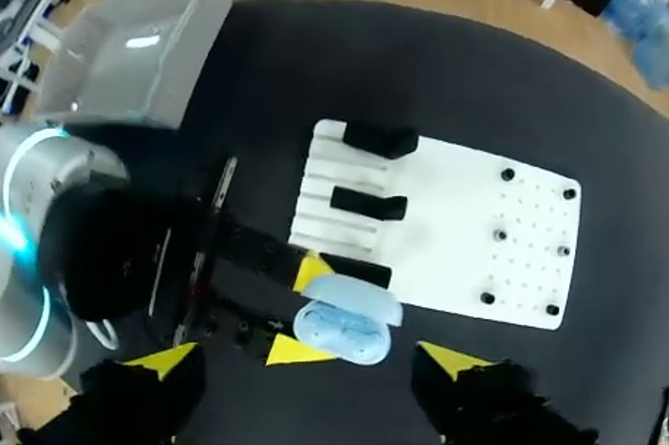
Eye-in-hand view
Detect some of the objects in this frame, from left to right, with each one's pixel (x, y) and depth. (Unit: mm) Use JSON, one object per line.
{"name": "black plastic block", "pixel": [394, 208], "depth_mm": 250}
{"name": "black plastic block", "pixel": [400, 142], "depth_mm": 251}
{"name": "white pegboard tray", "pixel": [482, 234], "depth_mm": 264}

